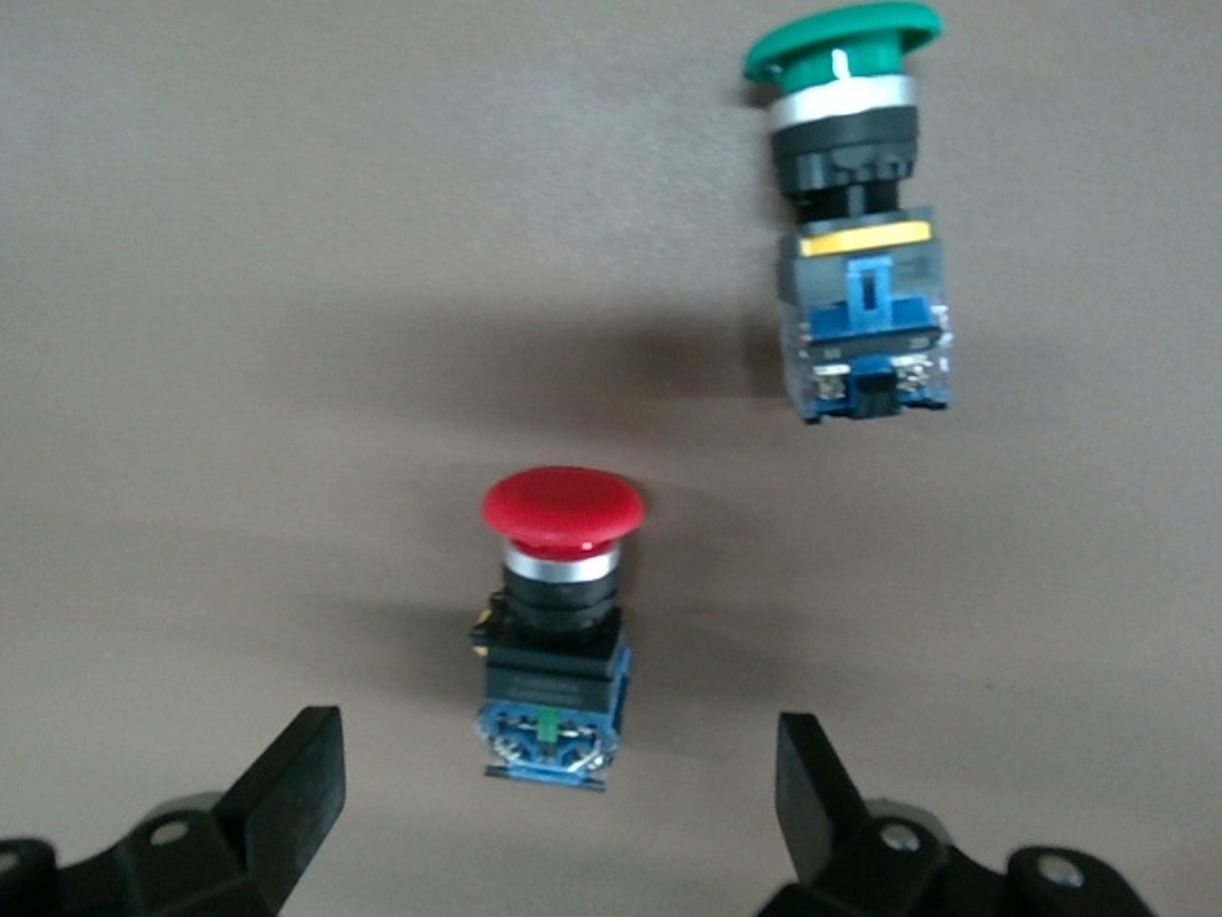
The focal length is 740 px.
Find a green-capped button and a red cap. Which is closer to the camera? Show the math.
Green-capped button: at (863, 39), depth ≈ 13.8 cm
Red cap: at (562, 514), depth ≈ 17.2 cm
Depths: 13.8 < 17.2
Closer to the camera: green-capped button
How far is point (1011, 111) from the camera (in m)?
0.165
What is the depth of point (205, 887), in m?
0.095
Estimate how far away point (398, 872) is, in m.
0.239
